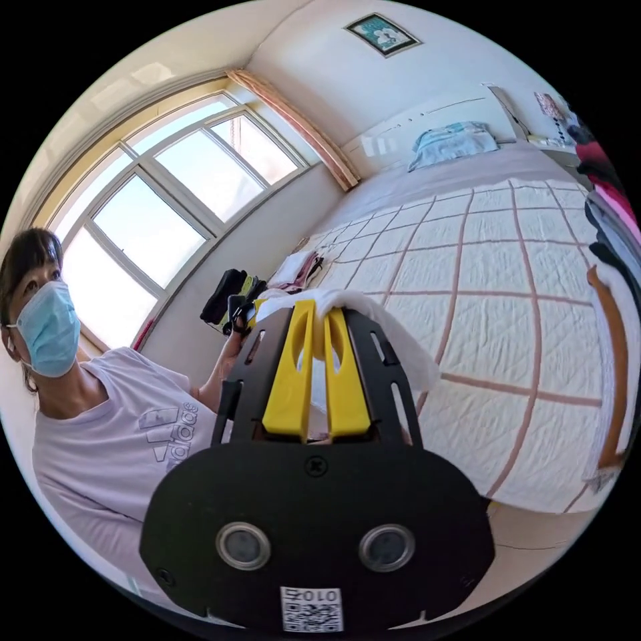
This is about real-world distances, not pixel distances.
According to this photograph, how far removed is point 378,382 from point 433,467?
0.126ft

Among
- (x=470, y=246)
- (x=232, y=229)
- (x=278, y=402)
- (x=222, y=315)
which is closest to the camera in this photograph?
(x=278, y=402)

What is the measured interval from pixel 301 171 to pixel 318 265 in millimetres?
1501

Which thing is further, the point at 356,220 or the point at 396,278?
the point at 356,220

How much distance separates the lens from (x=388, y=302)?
46.0 centimetres

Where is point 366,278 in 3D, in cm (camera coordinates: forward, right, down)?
(60.0, 15.0, -16.2)

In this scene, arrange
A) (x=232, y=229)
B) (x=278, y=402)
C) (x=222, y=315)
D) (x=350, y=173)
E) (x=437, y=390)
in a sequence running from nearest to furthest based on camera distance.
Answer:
1. (x=278, y=402)
2. (x=437, y=390)
3. (x=222, y=315)
4. (x=232, y=229)
5. (x=350, y=173)

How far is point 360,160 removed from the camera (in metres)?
1.57

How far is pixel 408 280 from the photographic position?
0.47 metres

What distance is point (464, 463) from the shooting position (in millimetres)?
186

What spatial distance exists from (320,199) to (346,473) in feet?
6.87

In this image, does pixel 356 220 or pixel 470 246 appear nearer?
pixel 470 246

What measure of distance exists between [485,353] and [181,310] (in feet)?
5.19

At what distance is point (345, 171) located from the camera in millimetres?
1585

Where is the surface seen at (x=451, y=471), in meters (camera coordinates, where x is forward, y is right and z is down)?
(0.040, 0.042, 0.046)

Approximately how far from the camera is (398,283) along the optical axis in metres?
0.48

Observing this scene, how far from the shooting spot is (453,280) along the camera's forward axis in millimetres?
369

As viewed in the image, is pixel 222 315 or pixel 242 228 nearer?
pixel 222 315

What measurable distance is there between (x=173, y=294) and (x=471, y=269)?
1.61m

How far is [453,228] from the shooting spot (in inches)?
18.10

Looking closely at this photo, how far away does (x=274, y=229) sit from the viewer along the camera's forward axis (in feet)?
4.77

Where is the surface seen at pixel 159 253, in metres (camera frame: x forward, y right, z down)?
(1.090, -1.286, -0.590)

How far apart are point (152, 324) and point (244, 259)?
2.842 ft
